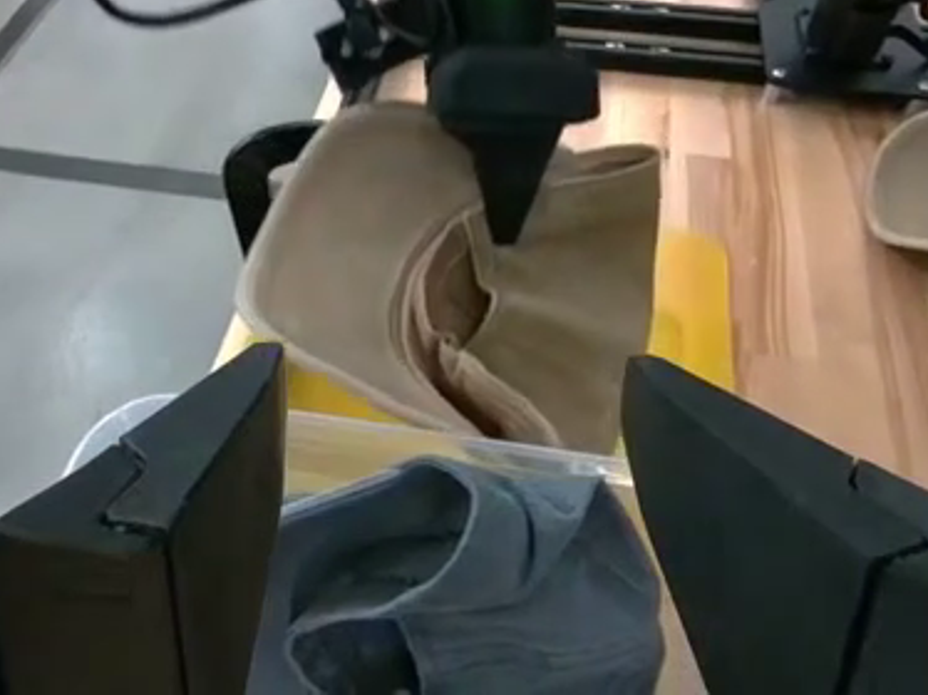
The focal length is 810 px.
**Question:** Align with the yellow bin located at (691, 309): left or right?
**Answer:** right

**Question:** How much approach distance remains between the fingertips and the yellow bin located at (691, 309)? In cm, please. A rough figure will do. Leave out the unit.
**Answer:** 36

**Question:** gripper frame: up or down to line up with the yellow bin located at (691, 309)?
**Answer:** down

